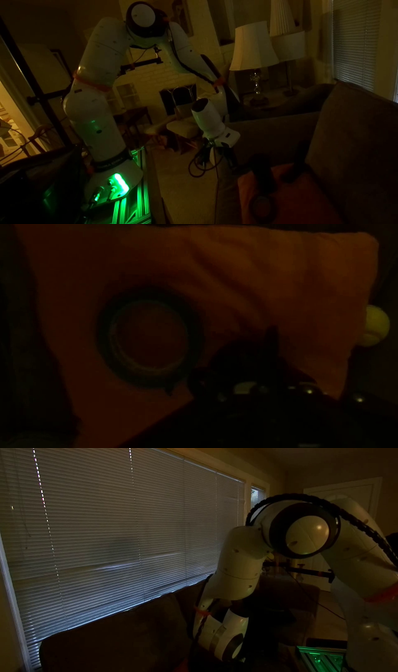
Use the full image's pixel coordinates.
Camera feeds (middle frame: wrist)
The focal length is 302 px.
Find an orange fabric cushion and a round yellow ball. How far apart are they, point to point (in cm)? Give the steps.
Orange fabric cushion: pixel (268, 276), depth: about 31.1 cm
Round yellow ball: pixel (377, 326), depth: about 40.8 cm
Difference across the image: about 17.1 cm
Depth difference = 40.8 - 31.1 = 9.7 cm
Distance = sqrt(difference across the image^2 + depth difference^2) = sqrt(17.1^2 + 9.7^2) = 19.7 cm
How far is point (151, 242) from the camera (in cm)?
30.8
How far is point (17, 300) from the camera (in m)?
0.416
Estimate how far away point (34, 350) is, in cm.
45.7
